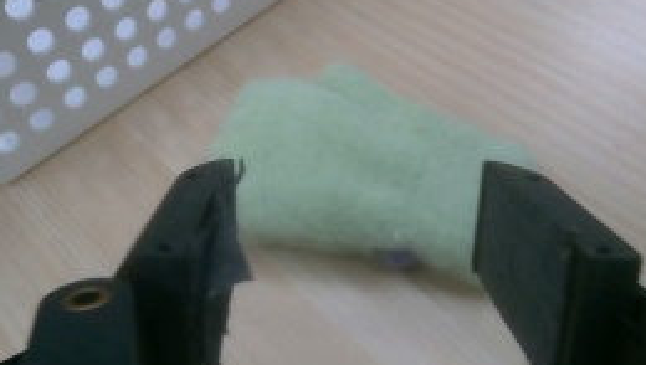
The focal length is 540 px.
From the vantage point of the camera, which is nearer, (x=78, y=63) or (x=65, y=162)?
(x=78, y=63)

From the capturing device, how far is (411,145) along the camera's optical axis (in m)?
0.202

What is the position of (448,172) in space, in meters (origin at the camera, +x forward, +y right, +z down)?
(0.196, 0.045, -0.004)

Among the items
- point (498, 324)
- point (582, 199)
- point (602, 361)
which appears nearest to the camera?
point (602, 361)

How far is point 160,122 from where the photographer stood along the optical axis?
9.07 inches

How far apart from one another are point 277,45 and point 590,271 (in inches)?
8.07

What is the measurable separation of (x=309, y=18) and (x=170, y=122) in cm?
8.6

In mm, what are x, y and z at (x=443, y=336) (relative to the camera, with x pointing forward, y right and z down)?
(183, 40, 51)

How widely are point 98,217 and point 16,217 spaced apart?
3.3cm

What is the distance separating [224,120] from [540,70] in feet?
0.463

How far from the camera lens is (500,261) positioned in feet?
0.306

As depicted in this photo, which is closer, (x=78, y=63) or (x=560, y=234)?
(x=560, y=234)

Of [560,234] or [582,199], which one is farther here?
[582,199]

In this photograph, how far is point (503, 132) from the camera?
22.4 cm

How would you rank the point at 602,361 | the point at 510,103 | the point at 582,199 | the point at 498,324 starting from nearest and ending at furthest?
the point at 602,361
the point at 498,324
the point at 582,199
the point at 510,103

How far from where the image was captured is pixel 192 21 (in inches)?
9.01

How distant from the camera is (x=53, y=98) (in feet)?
0.658

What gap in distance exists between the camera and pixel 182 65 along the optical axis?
24.6 centimetres

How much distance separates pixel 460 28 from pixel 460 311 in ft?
0.450

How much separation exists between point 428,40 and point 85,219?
16.9cm

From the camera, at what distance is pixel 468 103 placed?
23.3cm

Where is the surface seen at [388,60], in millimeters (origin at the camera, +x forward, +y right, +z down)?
(246, 30, -56)

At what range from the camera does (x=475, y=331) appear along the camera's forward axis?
0.601ft
